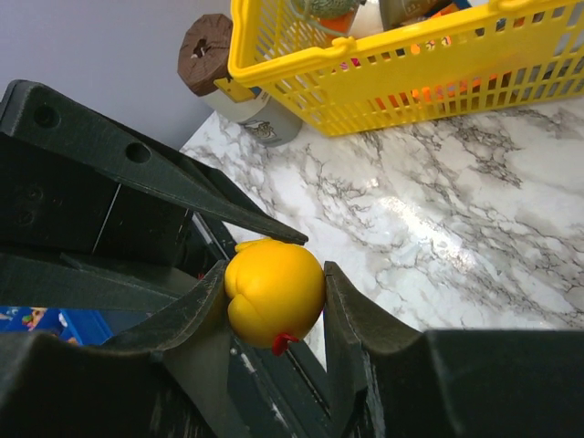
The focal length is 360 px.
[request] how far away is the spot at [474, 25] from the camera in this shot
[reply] That's 32.7cm.
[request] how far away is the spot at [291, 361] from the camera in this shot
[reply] That's 56.6cm.
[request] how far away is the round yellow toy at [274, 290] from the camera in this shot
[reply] That's 11.5cm.
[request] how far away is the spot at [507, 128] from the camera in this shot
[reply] That's 50.7cm.
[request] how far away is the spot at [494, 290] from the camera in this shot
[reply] That's 46.4cm.
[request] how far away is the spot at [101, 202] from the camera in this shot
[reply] That's 16.7cm.
